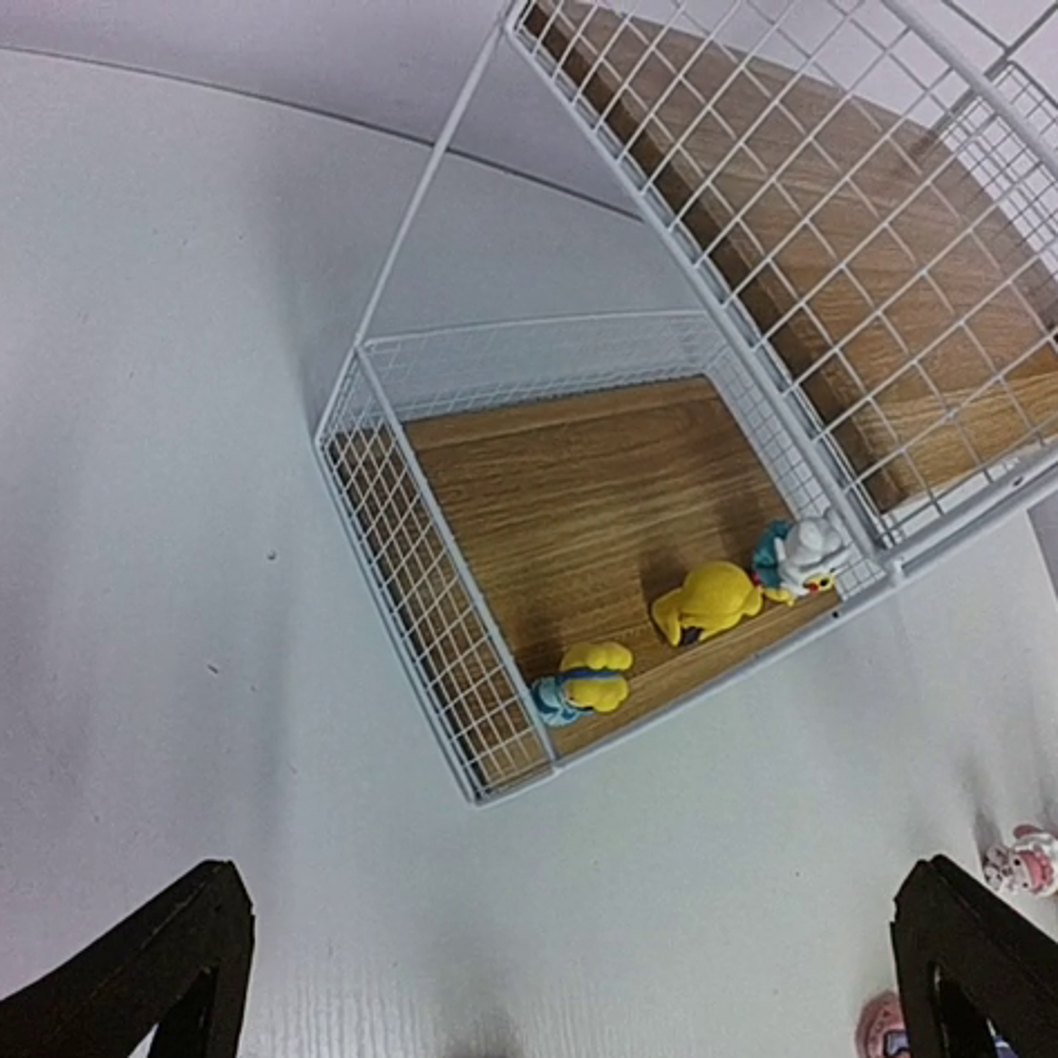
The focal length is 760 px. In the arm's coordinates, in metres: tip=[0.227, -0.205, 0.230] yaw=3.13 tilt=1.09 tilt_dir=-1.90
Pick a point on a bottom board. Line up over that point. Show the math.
Bottom board: pixel (553, 482)
Spot straight below the gripper: (280, 921)
Offset right in the image ≈ 0.113 m
Offset up in the image ≈ 0.243 m
Image right, in the arm's axes = (cos(yaw), sin(yaw)) = (cos(3.13), sin(3.13)) = (-1.000, 0.012)
Image up, in the arm's axes = (-sin(yaw), cos(yaw)) = (-0.012, -1.000)
Move = offset right × image right + offset up × image up = 0.113 × (-1.000, 0.012) + 0.243 × (-0.012, -1.000) = (-0.116, -0.242) m
Target = tip + move = (0.227, -0.205) + (-0.116, -0.242) = (0.111, -0.447) m
Length of the move = √((-0.116)² + (-0.242)²) = 0.268 m
Lined up to begin with (within 0.02 m)? 0.268 ≥ 0.02, so no
